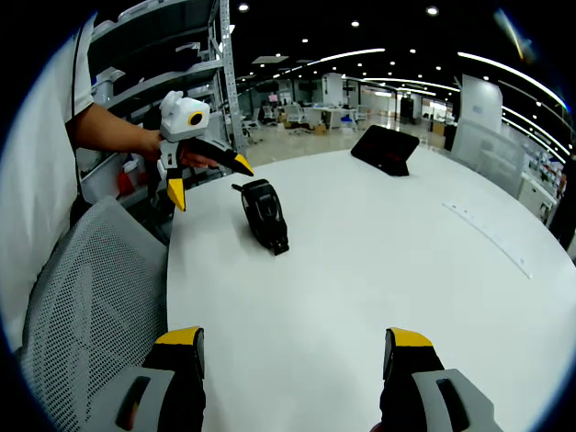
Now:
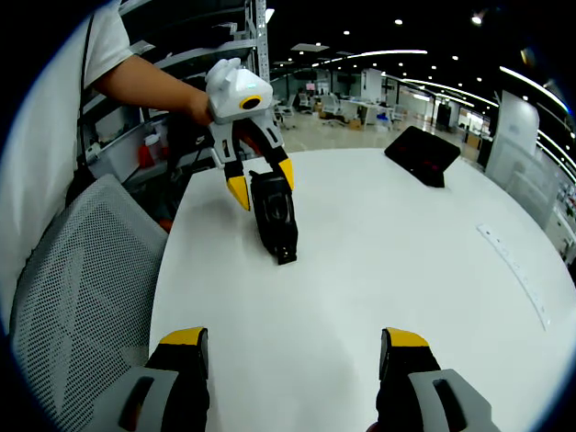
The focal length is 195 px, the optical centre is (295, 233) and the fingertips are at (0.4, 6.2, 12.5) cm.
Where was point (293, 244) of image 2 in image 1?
[285, 237]
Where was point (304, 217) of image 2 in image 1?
[288, 216]
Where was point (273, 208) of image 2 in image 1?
[265, 206]
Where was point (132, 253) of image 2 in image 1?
[138, 268]
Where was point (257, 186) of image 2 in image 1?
[247, 192]
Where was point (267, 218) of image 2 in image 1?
[261, 216]
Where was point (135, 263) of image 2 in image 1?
[142, 277]
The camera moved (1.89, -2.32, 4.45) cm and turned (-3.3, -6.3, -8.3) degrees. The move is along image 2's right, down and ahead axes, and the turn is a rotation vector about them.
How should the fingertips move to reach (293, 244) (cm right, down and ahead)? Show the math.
In image 1: (285, 237)
Lens distortion: small
Without the rotation = (285, 237) rotated by (3.3, 6.3, 8.3) degrees = (307, 226)
Shift in y = 226 - 244 = -18 px
Pixels from centre = 226 - 233 = -7 px
Depth = (focal length * move down - pixels from centre * move ahead) / shift = (195 * (-2.32) - (-7) * 4.45) / (-18) = (-452.4 - (-31.15)) / (-18) = -421.25 / (-18) = 23.4 cm
Right of the camera = (x - centre x) * depth / focal length = (293 - 295) * 23.4 / 195 = -0.2 cm
Down from the camera = (y - centre y) * depth / focal length = (244 - 233) * 23.4 / 195 = 1.3 cm
Offset = (right, down, depth) - fingertips = (-0.2, 1.3, 23.4) - (0.4, 6.2, 12.5) = (-0.6, -4.9, 10.9) cm
Would closing now pinch that exact spot? no
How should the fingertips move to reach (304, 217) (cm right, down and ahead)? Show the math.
In image 1: (288, 216)
Lens distortion: too large to triangulate
Depth by eye: about 30.5 cm
Right of the camera = (x - centre x) * depth / focal length = (304 - 295) * 30.5 / 195 = 1.4 cm
Down from the camera = (y - centre y) * depth / focal length = (217 - 233) * 30.5 / 195 = -2.5 cm
Offset = (right, down, depth) - fingertips = (1.4, -2.5, 30.5) - (0.4, 6.2, 12.5) = (1.0, -8.7, 18.0) cm
Would closing now pinch that exact spot? no
